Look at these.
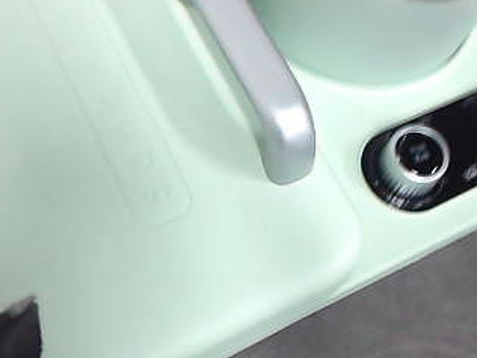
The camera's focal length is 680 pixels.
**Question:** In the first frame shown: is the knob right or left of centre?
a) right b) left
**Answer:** a

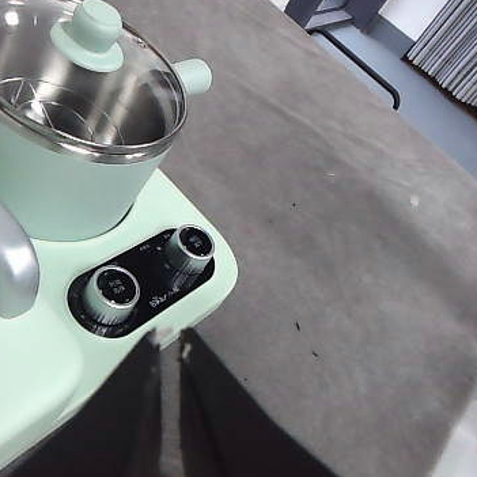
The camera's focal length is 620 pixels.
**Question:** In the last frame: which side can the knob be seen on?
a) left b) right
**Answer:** a

